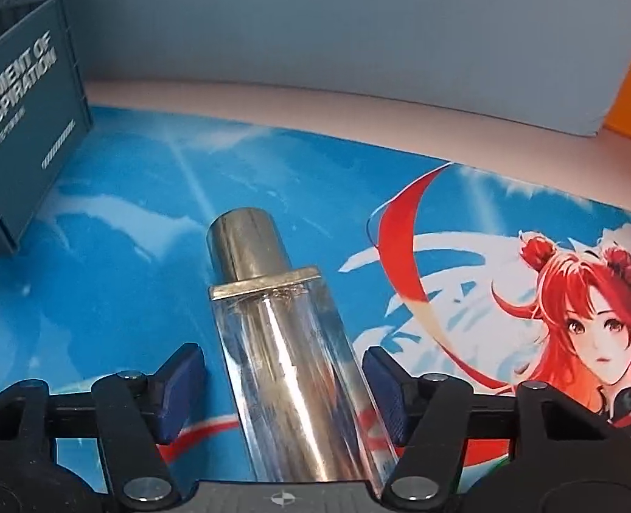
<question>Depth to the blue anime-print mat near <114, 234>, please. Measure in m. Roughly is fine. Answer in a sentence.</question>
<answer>The blue anime-print mat near <114, 234> appears at a camera distance of 0.20 metres.</answer>
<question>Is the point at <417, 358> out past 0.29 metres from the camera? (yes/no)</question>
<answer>no</answer>
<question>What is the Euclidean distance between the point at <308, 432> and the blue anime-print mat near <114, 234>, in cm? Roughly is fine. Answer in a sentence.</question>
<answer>The real-world distance between the point at <308, 432> and the blue anime-print mat near <114, 234> is approximately 15 centimetres.</answer>
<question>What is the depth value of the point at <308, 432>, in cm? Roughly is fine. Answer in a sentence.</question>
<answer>The z-distance from the camera to the point at <308, 432> is 10 centimetres.</answer>
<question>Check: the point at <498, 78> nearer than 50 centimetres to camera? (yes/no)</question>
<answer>yes</answer>
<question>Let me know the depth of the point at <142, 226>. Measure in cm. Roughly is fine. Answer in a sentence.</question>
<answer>The point at <142, 226> appears at a camera distance of 20 centimetres.</answer>
